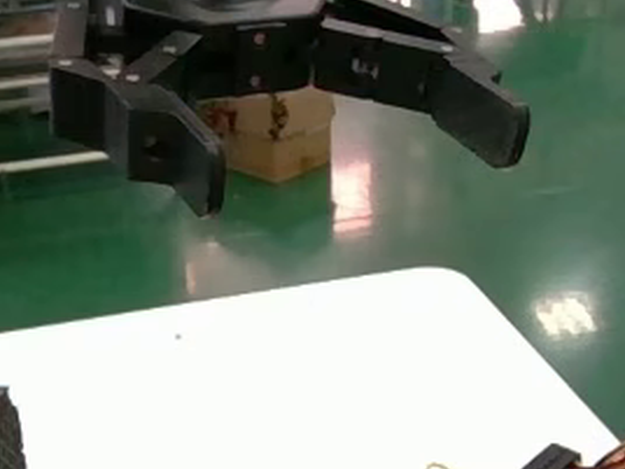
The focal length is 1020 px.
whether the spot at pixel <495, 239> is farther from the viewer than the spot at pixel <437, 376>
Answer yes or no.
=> yes
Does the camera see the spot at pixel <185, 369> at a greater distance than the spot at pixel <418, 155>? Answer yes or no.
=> no
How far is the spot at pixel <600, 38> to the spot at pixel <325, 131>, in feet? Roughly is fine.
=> 5
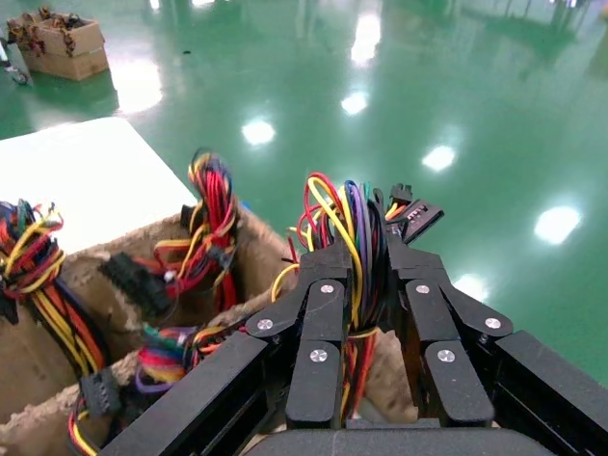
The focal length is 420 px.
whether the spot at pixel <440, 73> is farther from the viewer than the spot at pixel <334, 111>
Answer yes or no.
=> yes
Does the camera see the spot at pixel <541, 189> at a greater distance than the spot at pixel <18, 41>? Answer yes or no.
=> no
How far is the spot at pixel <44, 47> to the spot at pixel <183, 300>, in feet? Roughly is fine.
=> 9
